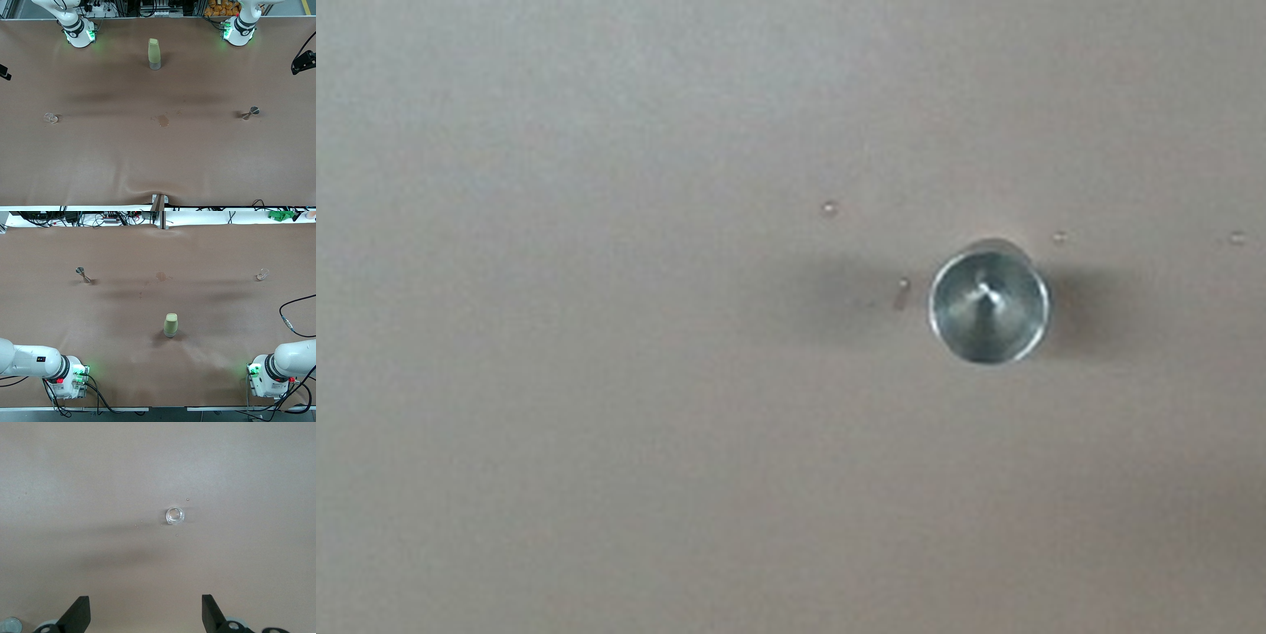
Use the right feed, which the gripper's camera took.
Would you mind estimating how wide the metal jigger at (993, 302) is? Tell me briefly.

Close to 49mm.

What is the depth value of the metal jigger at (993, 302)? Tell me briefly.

I'd say 529mm.

